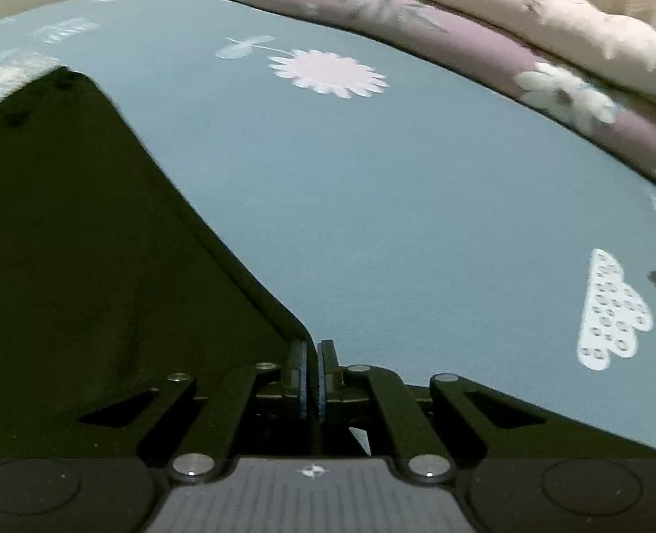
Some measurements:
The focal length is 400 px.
[INFO] viewer distance to the surface at column 541, row 419 (inches): 2.8
[INFO] the surface at column 181, row 126 or the surface at column 304, row 274 farther away: surface at column 181, row 126
[INFO] the surface at column 304, row 274 / the surface at column 187, row 163 distance (inches): 5.3
[INFO] the surface at column 188, row 279 camera range (inches): 8.1
